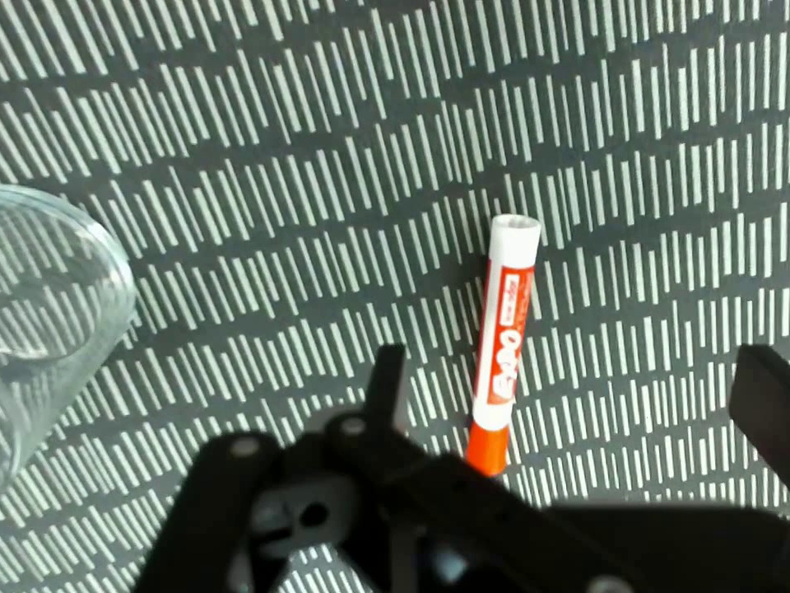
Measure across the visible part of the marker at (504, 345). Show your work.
Actual span ≈ 1.6 cm
Opposite edges: (480, 343), (521, 348)
Span in pixels = √((521 − 480)² + (348 − 343)²) = 41 px
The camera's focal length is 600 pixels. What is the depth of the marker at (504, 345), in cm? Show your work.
Distance from the camera = focal length × actual span / span in pixels = 600 × 1.6 / 41 = 23.4 cm
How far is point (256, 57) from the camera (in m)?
0.20
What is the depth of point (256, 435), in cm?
11.1
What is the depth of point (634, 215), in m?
0.24
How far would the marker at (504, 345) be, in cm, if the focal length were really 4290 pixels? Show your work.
Distance from the camera = focal length × actual span / span in pixels = 4290 × 1.6 / 41 = 167.4 cm
